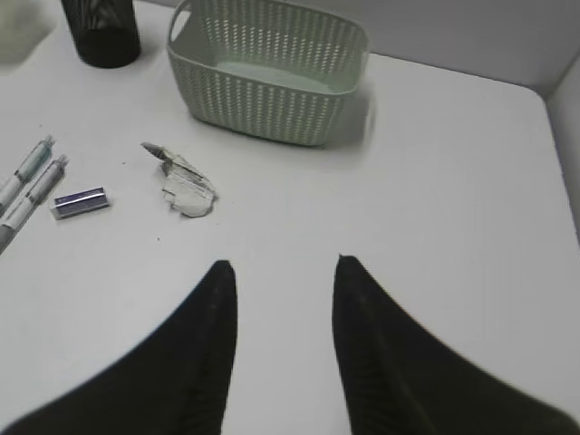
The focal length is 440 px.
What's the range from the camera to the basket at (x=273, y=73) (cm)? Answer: It's roughly 56.8cm from the lens.
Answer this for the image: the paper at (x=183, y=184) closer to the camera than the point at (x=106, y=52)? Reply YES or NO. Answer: YES.
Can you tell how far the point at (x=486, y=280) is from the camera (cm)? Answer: That's 42.0cm.
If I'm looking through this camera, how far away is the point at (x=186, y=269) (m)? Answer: It's 0.391m away.
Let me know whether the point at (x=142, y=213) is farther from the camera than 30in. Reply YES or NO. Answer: NO.
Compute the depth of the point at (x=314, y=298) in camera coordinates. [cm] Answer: Somewhere near 38.8cm.
